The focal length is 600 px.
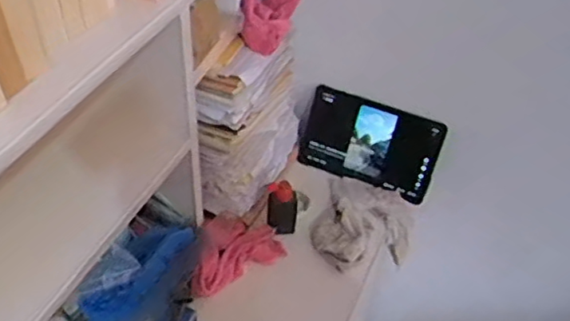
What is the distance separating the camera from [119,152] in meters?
0.773

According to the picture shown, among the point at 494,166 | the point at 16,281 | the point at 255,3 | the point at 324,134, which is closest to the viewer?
the point at 16,281

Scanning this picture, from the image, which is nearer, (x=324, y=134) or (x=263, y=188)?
(x=263, y=188)

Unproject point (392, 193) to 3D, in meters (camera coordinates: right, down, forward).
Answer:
(0.192, 0.059, 1.081)

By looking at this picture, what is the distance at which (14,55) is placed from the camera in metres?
0.539

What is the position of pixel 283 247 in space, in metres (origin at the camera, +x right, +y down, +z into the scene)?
(-0.002, 0.142, 0.986)

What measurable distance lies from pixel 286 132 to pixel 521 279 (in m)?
0.549

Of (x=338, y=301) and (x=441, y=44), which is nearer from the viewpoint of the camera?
(x=441, y=44)

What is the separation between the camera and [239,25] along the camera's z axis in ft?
2.961

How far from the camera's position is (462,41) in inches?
29.75

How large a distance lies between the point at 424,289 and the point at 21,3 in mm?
997

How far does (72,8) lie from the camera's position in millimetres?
598

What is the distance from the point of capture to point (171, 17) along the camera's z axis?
2.255 ft

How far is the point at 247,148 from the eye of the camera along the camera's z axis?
3.133ft

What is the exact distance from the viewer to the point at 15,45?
1.766ft

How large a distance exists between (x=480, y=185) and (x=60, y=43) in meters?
0.721

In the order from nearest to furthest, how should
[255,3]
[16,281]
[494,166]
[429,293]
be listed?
[16,281]
[255,3]
[494,166]
[429,293]

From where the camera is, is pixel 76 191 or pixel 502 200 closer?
pixel 76 191

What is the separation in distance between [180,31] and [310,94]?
421 millimetres

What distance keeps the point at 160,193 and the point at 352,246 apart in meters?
0.314

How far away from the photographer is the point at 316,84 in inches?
44.80

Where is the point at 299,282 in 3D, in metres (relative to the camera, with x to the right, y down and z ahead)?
(0.024, 0.199, 0.985)

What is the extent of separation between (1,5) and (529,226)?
0.919 meters
